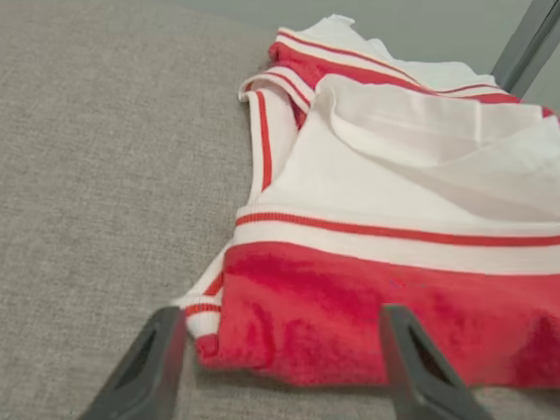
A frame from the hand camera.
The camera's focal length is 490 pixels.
Of the surface at column 522, row 192 and the surface at column 228, row 334, is the latter farther from the camera? Reply YES or NO.
NO
Give me the depth of the surface at column 381, row 298. Round it. Write numbers in words.
Fourteen centimetres
Does the surface at column 6, row 192 lie beyond 39 centimetres of the camera? Reply YES or NO.
NO
